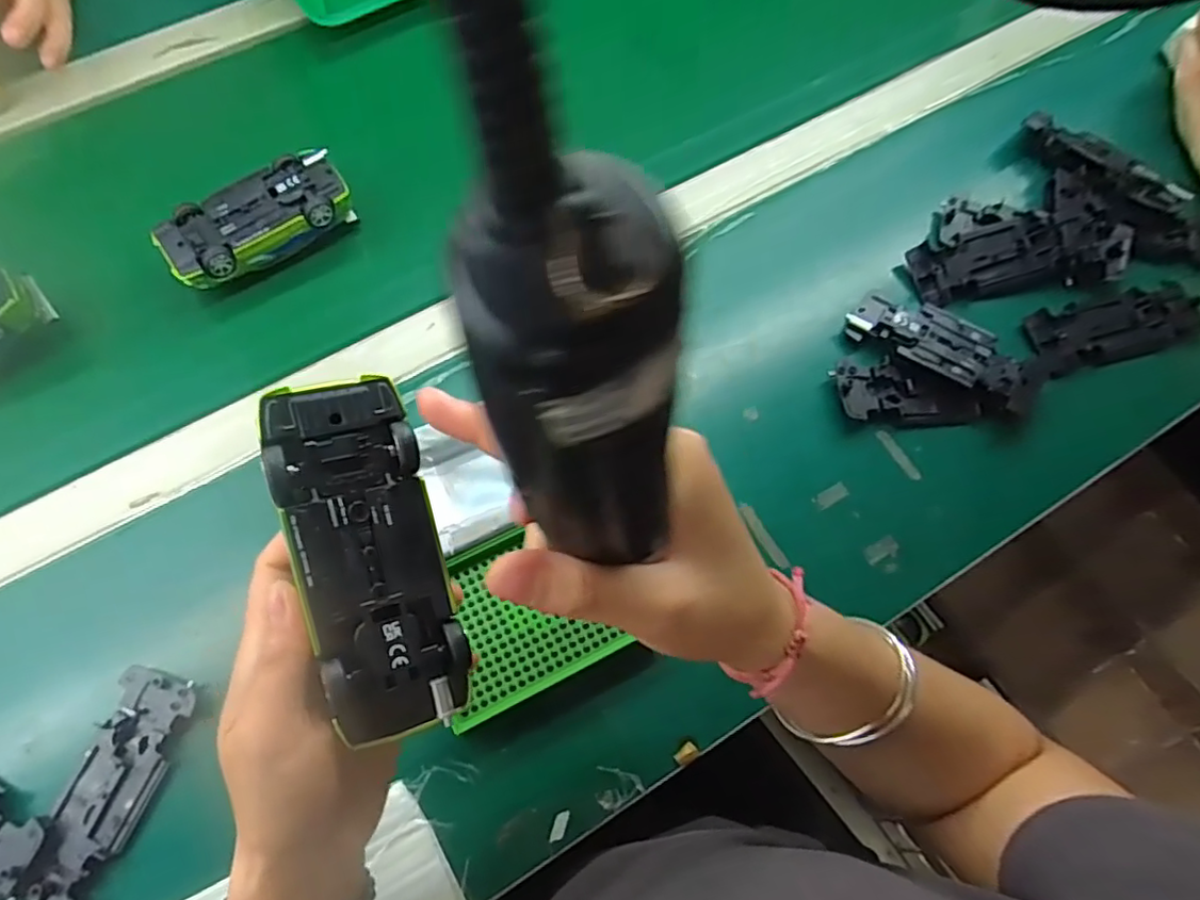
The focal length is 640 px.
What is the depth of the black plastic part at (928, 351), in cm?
44.1
